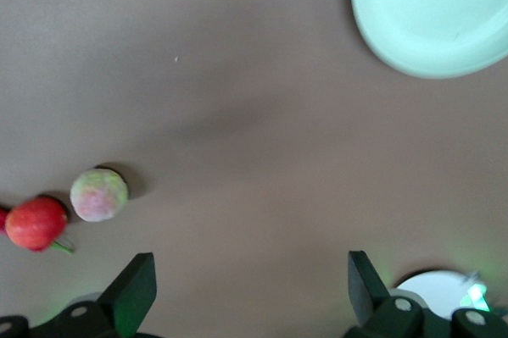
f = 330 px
the plate at pixel (x=447, y=2) vertical alignment error from the tool axis, hand camera (millimeters; positive means up) = 187
left or right from the jaws to the plate at pixel (x=447, y=2) = right
remaining stroke from the fingertips to the plate at pixel (x=447, y=2) (millimeters) = 223
